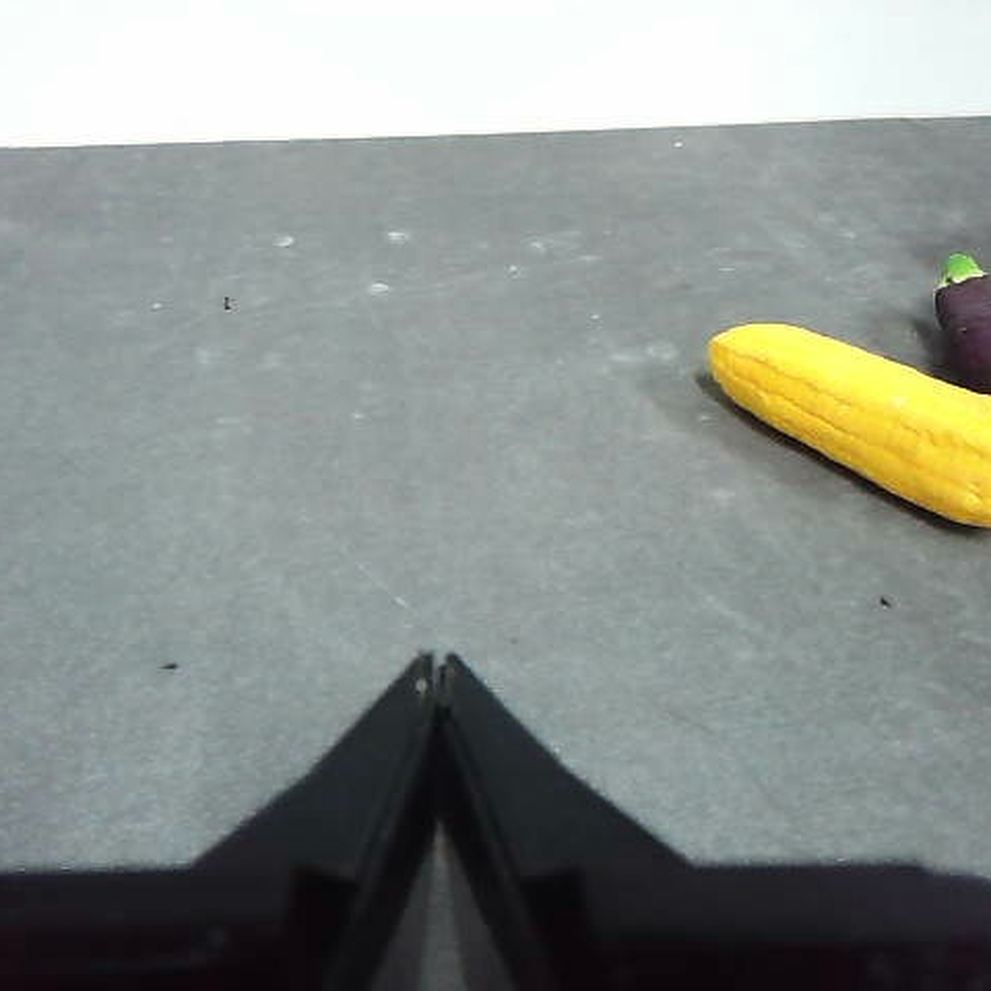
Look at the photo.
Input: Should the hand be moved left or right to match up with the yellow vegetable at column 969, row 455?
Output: right
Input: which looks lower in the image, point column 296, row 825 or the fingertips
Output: point column 296, row 825
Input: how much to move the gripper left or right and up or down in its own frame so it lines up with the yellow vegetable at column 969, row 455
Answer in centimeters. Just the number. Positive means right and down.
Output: (17, 2)
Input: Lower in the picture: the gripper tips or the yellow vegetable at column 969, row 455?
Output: the gripper tips
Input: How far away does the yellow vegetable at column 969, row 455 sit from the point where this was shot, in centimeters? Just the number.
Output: 30
